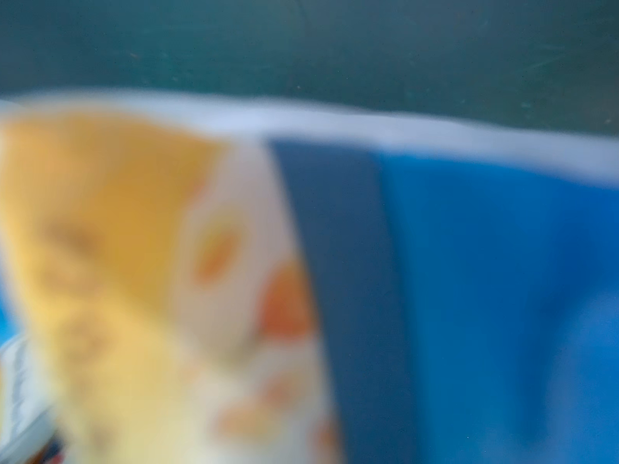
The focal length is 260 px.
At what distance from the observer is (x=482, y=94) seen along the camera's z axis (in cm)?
9.9

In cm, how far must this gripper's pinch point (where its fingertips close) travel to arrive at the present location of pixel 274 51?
11.3

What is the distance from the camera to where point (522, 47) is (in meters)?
0.094

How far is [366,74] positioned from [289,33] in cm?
3.3

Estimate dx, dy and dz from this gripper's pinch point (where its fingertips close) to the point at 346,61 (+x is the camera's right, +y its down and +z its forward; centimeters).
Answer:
(1.1, -10.9, 0.1)

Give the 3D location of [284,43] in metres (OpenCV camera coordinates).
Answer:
(-0.009, -0.067, 0.097)

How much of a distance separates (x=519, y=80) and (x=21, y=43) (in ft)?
0.632

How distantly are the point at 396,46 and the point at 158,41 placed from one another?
91 millimetres

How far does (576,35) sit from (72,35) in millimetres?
190

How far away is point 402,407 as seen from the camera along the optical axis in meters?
0.119

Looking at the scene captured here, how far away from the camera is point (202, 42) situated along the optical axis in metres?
0.098

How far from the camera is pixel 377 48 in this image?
96mm

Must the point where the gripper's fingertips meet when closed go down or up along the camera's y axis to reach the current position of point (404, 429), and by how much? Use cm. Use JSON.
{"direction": "down", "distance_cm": 3.6}

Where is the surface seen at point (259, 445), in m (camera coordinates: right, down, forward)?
(-0.012, 0.047, 0.063)

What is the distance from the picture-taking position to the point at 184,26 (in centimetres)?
9.6

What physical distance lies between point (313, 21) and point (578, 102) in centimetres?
10.8

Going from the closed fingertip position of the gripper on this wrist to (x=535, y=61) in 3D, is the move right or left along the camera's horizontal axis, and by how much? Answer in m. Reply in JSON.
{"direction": "right", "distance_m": 0.083}

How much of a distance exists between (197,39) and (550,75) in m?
0.136

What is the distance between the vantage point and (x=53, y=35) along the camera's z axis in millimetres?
99

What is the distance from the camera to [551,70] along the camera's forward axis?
0.314ft

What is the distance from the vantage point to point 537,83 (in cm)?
9.7

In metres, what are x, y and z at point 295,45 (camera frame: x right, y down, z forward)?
(-0.005, -0.066, 0.097)
